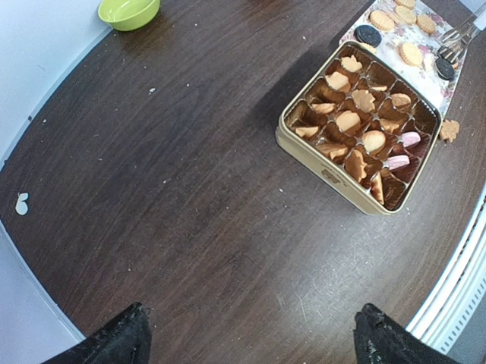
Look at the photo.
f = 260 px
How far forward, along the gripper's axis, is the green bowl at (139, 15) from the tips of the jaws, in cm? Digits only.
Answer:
33.6
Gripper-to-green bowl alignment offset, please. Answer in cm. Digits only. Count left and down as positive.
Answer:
18.0, -21.0
